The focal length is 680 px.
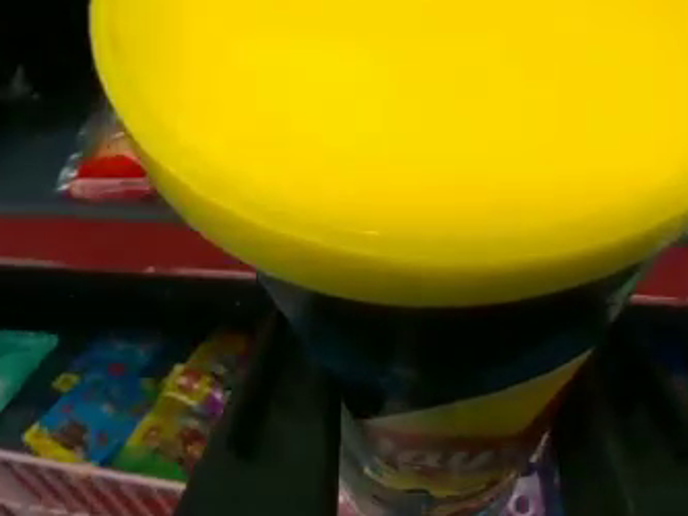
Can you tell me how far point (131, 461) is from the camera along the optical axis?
2.718 ft

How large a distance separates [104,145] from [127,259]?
10.6 cm

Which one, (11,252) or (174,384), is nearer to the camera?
(11,252)

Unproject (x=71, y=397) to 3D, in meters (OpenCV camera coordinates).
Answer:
(-0.364, 0.188, 0.922)

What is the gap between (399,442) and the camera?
85 mm

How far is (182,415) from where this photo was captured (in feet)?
2.90

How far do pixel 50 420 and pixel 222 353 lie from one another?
234 mm

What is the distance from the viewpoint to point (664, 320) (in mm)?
834

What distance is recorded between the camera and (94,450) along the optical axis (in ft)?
2.83

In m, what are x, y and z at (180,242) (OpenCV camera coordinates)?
(-0.125, -0.011, 0.531)

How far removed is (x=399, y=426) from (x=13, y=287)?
3.848 ft

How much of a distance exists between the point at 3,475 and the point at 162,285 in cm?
42.5

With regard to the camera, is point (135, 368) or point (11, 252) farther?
point (135, 368)

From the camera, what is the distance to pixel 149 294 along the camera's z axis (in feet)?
3.46

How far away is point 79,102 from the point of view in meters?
0.72

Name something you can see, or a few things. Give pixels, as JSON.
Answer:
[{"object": "yellow-lidded chip can", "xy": [451, 87]}]

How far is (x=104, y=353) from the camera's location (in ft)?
3.24
